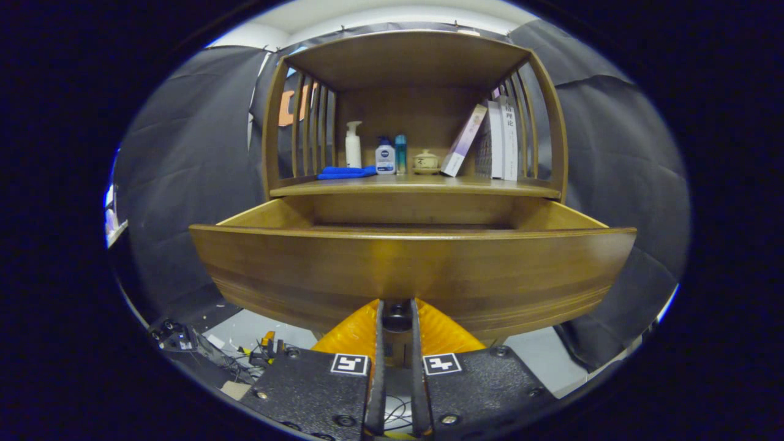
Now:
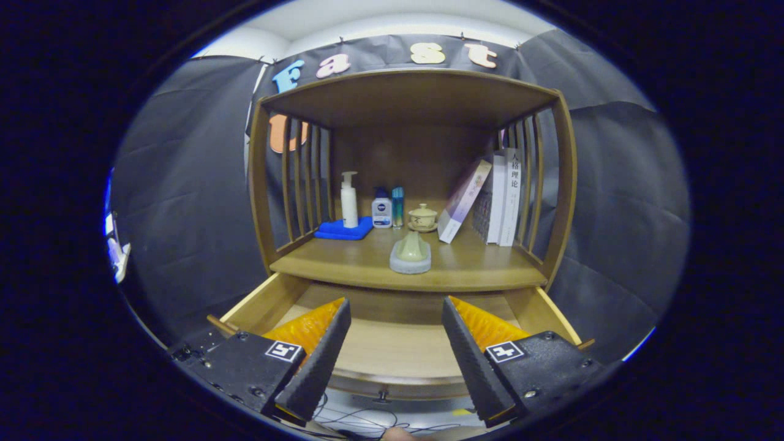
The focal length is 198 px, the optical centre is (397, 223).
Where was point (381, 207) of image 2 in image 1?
[384, 153]
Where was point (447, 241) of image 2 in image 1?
[452, 174]
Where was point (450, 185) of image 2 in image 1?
[450, 135]
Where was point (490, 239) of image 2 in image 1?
[494, 173]
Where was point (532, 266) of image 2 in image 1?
[540, 186]
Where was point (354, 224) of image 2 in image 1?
[358, 166]
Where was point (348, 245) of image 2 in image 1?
[352, 180]
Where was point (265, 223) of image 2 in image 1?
[273, 151]
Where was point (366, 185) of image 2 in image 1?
[370, 137]
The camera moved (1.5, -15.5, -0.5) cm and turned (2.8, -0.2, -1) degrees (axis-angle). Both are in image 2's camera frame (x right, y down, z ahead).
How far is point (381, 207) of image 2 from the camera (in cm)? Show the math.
Same point in image 1: (384, 153)
Lens distortion: too large to triangulate
Estimated depth ≈ 58.1 cm
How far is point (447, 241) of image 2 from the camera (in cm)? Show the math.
Same point in image 1: (452, 174)
Lens distortion: too large to triangulate
Estimated depth ≈ 46.5 cm
